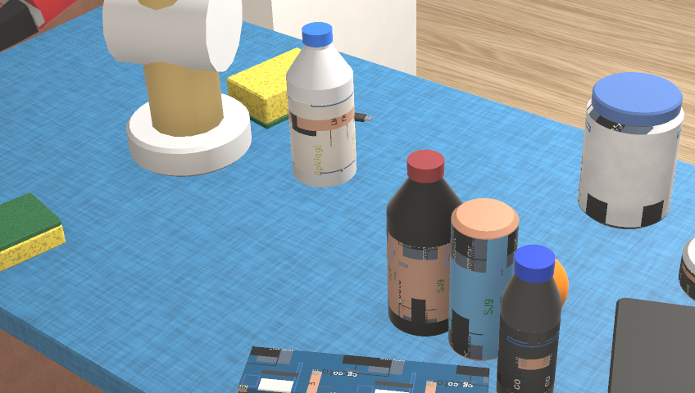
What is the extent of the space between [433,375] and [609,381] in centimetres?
14.5

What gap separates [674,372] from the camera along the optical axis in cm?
88.5

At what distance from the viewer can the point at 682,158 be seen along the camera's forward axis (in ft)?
7.944

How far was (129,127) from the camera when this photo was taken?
1.195 meters

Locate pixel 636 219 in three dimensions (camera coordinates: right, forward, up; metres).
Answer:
(0.275, 1.054, -0.021)

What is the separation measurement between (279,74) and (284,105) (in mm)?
41

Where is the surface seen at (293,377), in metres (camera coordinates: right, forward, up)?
(-0.042, 0.859, -0.140)

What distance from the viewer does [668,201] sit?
1064 mm

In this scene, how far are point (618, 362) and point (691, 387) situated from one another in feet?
0.196

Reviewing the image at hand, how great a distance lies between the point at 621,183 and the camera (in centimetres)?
103.5

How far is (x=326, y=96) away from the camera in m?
1.088

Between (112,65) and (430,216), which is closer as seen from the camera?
(430,216)

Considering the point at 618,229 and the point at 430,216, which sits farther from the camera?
the point at 618,229

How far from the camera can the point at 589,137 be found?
40.96 inches

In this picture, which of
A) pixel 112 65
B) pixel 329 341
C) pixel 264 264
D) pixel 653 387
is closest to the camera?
pixel 653 387

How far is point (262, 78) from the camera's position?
1.265 metres

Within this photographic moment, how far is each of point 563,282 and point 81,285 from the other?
17.26 inches
